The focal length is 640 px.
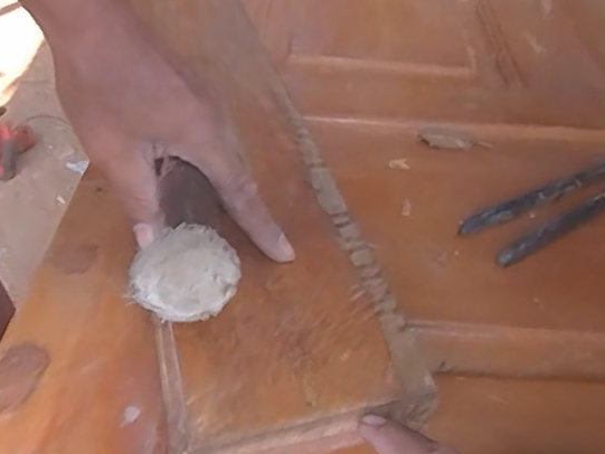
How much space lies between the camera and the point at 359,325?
13.39 inches

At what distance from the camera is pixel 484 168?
0.54m

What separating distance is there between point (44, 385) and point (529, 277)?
1.012 ft

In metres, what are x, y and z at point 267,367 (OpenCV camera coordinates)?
(-0.017, 0.069, 0.316)

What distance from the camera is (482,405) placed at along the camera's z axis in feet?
1.14

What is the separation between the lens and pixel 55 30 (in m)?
0.35

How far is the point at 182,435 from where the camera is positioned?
0.971ft

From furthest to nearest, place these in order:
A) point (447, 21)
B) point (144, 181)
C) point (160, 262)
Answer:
point (447, 21) → point (144, 181) → point (160, 262)

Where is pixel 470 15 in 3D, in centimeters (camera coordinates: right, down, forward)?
(20.5, -25.9, 77.5)

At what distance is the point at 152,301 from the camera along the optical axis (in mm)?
298

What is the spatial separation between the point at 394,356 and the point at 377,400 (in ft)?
0.10

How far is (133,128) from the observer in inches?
13.88

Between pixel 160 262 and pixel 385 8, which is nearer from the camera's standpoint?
pixel 160 262

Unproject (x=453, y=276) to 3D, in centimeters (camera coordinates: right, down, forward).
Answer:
(10.2, 3.4, 43.1)

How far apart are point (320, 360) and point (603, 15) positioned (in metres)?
0.74

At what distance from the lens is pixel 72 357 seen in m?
0.36

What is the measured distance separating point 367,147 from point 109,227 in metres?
0.22

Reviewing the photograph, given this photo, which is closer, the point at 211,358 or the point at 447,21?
the point at 211,358

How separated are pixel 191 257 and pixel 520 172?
34.3cm

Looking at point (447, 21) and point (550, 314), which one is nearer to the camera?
point (550, 314)

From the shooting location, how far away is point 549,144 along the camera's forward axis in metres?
0.56

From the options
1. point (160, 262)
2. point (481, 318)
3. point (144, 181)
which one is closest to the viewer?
point (160, 262)

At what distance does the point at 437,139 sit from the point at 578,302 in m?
0.20
